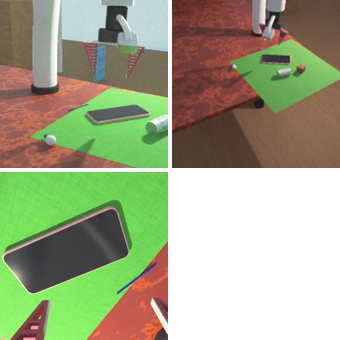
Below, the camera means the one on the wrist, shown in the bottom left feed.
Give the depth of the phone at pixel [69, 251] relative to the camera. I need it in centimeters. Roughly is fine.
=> The camera is separated from the phone at pixel [69, 251] by 21 centimeters.
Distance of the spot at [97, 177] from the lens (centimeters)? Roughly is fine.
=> From the viewpoint of this photo, the spot at [97, 177] is 18 centimeters away.
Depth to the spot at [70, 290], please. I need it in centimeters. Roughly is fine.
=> Along the camera's viewing axis, the spot at [70, 290] is 25 centimeters out.
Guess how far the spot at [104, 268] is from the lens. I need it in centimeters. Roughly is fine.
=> The estimated depth of the spot at [104, 268] from the camera is 24 centimeters.
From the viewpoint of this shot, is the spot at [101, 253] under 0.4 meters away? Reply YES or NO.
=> YES.
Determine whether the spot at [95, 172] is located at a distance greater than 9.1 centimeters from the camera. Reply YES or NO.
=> YES.
